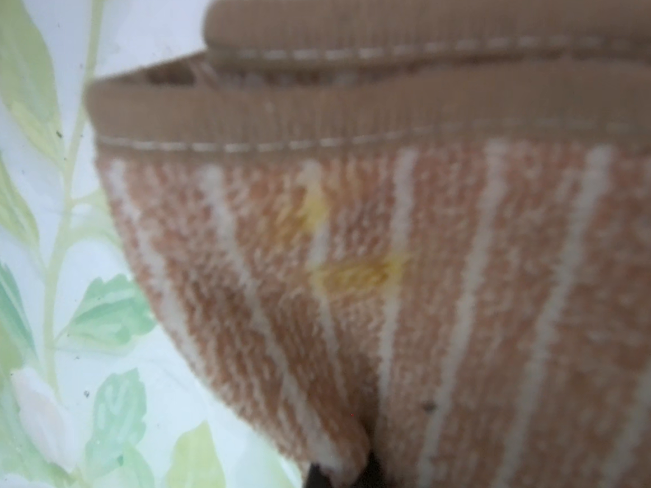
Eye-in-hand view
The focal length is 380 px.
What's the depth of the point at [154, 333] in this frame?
12.5 cm

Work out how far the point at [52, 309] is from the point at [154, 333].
4.5 cm

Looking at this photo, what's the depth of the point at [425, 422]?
7.8 cm

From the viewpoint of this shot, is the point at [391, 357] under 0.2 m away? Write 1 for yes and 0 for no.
1

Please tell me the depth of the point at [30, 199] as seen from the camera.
12.9 cm

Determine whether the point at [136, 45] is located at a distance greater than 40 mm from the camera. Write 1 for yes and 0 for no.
1

